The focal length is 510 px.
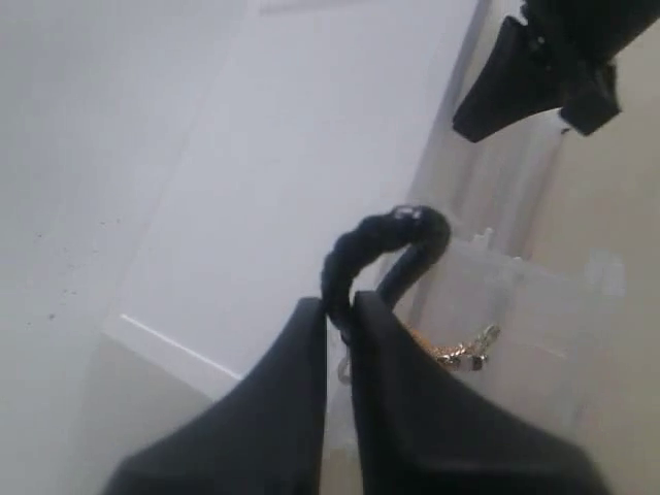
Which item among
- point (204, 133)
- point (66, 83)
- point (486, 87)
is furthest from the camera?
point (204, 133)

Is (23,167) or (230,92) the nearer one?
(23,167)

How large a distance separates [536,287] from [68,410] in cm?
43.7

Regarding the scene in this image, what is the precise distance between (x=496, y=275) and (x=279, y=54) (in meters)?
0.296

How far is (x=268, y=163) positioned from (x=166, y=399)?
276 mm

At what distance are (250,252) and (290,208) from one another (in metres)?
0.045

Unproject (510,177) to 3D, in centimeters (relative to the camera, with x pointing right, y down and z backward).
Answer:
(17.5, -4.5, -48.9)

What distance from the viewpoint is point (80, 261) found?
421 mm

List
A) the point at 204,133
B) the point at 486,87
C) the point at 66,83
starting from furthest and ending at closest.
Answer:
the point at 204,133
the point at 66,83
the point at 486,87

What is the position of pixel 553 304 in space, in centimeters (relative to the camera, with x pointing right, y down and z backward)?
(20.9, 7.4, -47.4)

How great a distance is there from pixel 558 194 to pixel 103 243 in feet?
1.407

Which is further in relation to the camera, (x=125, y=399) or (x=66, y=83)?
(x=125, y=399)

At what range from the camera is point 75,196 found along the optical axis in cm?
40.6

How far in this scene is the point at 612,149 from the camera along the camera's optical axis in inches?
19.62

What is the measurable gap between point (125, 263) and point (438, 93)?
0.302 m

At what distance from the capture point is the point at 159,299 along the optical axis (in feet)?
1.366

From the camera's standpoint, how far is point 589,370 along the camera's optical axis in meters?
0.438

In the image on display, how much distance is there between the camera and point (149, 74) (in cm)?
42.8

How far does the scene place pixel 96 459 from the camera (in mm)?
476

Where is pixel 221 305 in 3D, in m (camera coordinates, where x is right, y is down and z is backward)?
(-0.078, 0.060, -0.373)

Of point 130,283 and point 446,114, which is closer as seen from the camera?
point 446,114

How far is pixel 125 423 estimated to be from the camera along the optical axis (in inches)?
19.31

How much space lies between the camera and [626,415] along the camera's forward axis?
16.23 inches
